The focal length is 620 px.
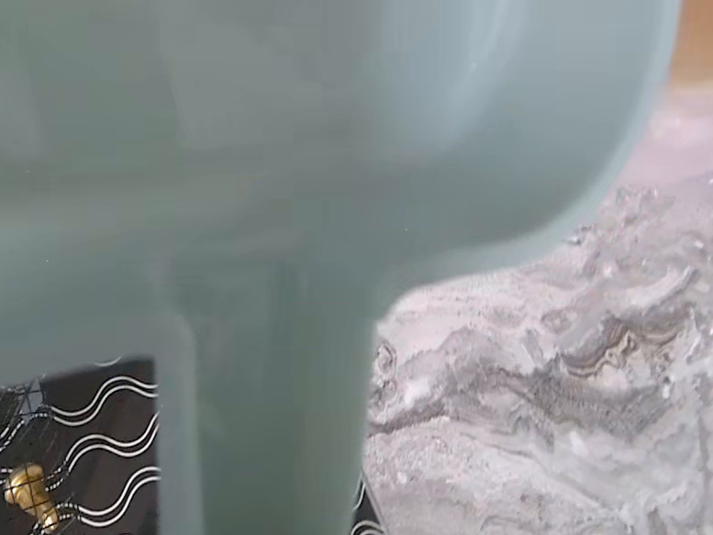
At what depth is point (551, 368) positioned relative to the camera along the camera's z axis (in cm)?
45.6

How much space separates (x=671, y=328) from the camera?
397mm

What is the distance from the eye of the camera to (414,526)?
584mm

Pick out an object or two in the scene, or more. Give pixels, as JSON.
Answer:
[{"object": "pale blue dustpan", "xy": [50, 4]}]

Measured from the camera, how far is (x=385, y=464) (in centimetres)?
59.6

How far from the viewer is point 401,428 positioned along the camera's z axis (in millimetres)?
571

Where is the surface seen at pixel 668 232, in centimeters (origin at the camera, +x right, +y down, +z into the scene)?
(17.0, -2.2, 38.5)

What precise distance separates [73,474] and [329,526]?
54.4 centimetres

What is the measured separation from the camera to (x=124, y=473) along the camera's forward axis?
1.804 ft

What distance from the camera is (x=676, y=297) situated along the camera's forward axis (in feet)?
1.282

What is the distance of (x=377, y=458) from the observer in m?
0.602

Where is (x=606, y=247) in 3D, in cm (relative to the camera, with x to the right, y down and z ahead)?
(14.7, -1.5, 41.1)
